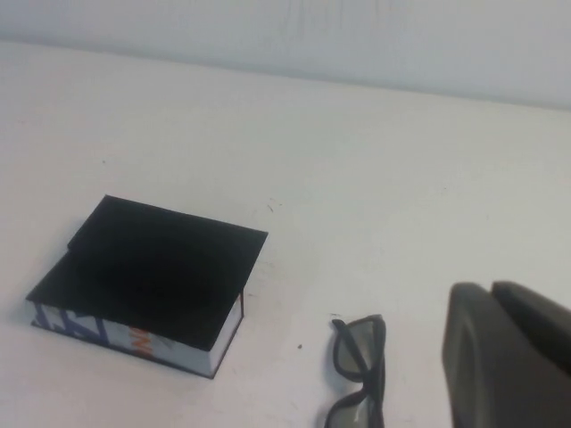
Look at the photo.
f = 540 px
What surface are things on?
They are on a plain, pale, flat surface.
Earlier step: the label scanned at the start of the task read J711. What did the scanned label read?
It read J711.
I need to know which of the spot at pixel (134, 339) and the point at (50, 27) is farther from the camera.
The point at (50, 27)
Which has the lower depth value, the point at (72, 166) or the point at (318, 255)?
The point at (318, 255)
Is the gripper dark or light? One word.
Dark
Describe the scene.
A box-like object with a black top and pale sides with blue and orange markings sits on the left of a plain pale surface. A pair of dark glasses lies near the bottom, to its right. Dark, blurry gripper parts show in the lower right corner.
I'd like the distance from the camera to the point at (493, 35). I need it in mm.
690 millimeters
